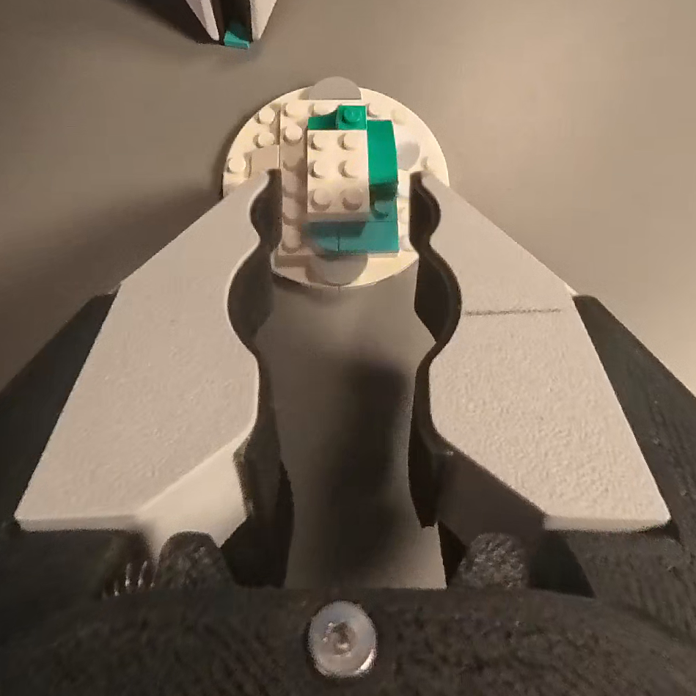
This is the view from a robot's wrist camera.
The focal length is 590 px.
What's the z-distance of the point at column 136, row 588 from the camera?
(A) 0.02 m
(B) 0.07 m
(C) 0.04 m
B
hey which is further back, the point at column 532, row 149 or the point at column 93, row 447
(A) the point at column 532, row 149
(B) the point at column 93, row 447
A
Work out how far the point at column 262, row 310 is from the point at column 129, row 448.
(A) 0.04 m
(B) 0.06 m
A
